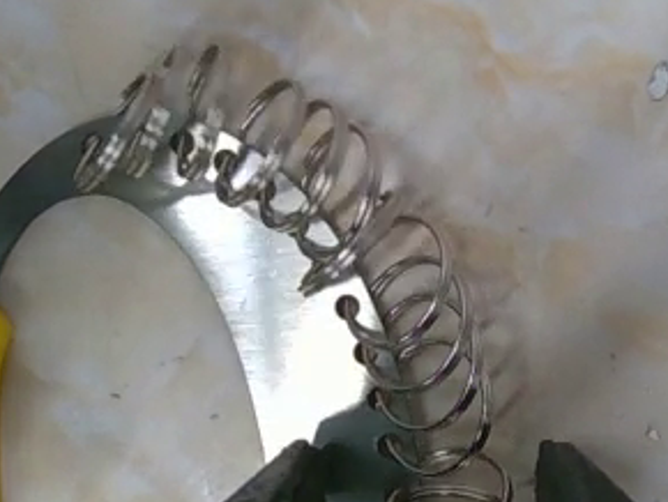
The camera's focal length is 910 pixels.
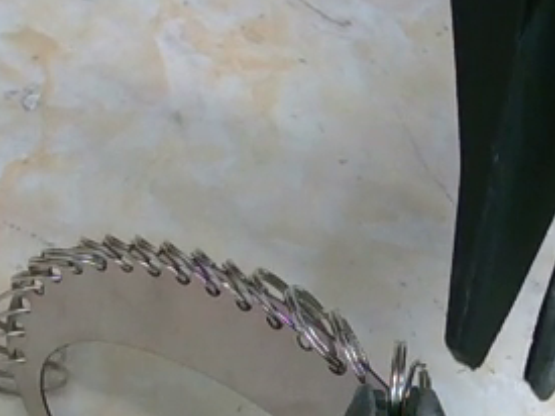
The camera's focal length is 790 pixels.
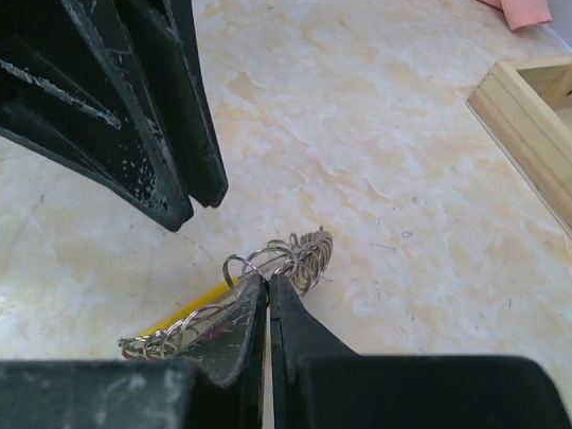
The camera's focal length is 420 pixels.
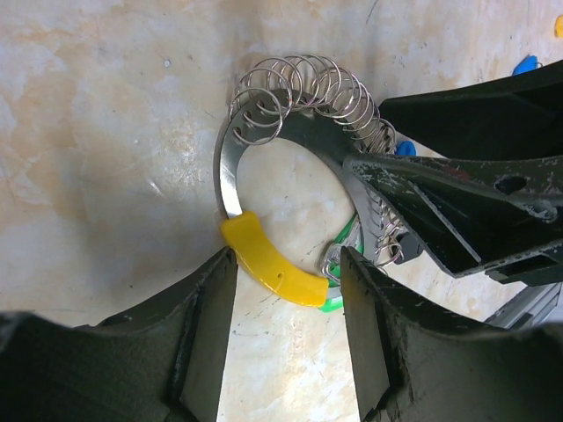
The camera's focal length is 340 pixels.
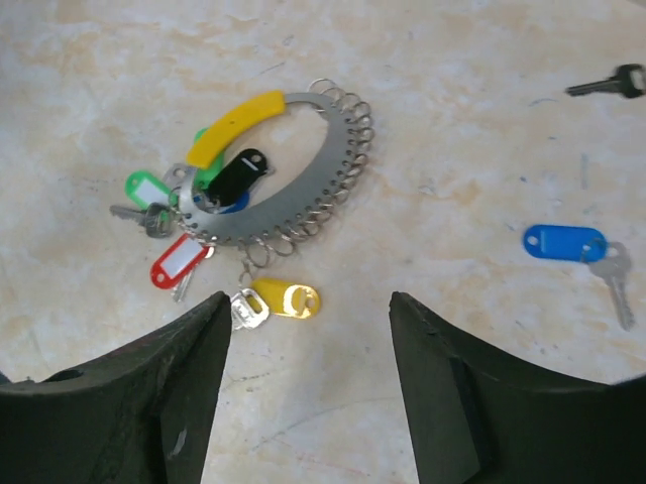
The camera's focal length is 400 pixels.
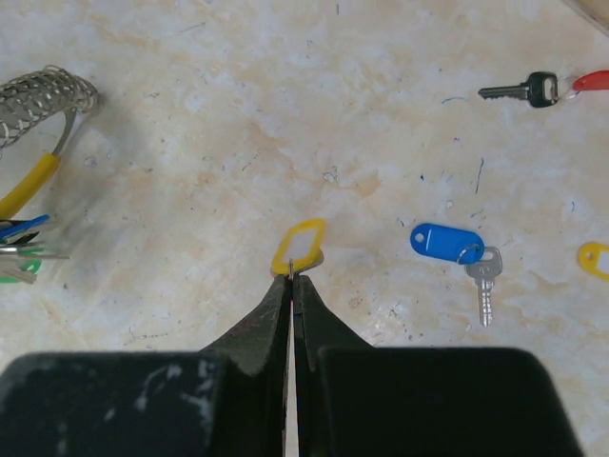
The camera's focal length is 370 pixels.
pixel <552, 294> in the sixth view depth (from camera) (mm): 249
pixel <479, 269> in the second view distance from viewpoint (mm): 151
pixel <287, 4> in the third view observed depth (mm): 461
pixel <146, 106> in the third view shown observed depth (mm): 123
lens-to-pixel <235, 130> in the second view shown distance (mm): 298
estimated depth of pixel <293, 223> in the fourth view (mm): 174
